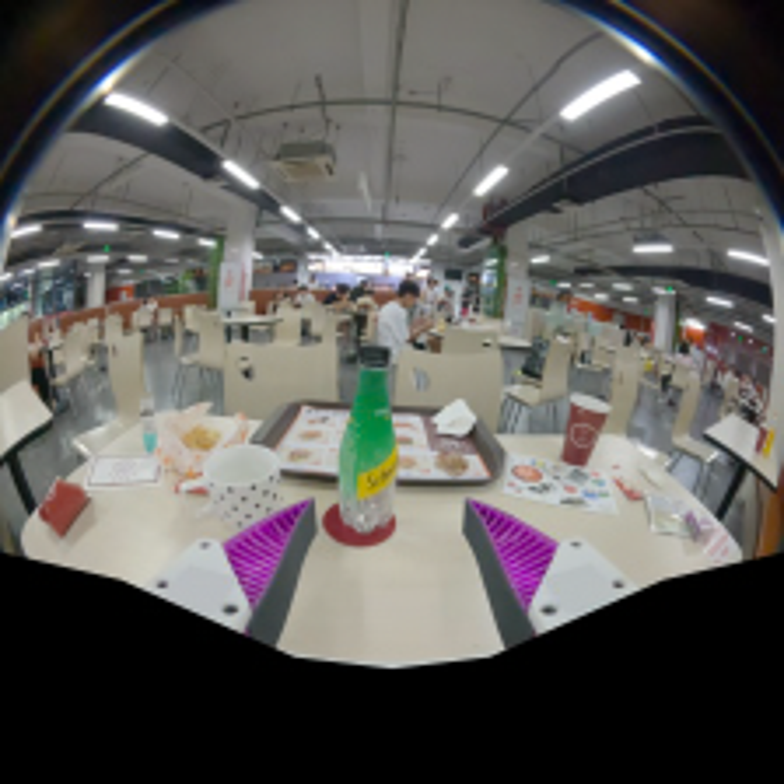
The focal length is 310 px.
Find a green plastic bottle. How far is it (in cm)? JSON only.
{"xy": [369, 439], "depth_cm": 27.4}
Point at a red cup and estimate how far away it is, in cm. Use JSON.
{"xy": [582, 435], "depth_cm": 48.8}
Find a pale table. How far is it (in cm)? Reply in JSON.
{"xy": [393, 589], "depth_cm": 25.4}
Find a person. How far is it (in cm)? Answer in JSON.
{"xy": [393, 327], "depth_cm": 252.5}
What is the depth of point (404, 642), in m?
0.19
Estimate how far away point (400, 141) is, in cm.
328.4
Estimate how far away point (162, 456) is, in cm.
35.3
